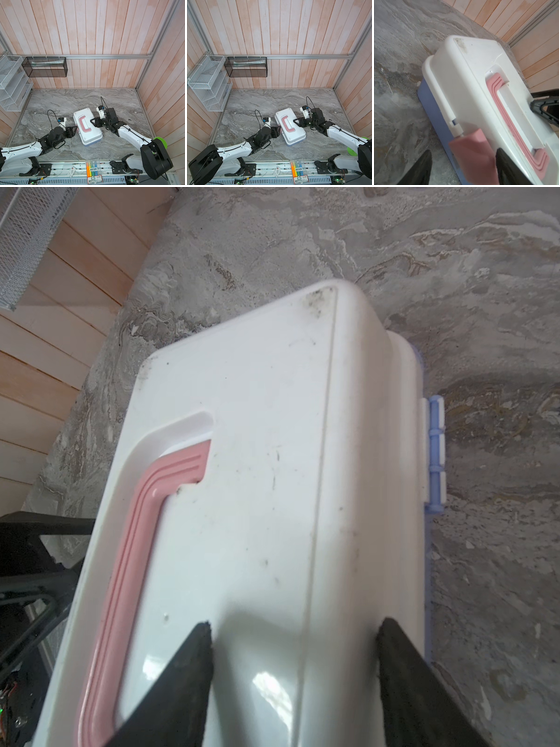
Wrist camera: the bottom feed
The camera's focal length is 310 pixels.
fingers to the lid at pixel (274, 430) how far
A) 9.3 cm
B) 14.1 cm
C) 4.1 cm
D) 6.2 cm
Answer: D
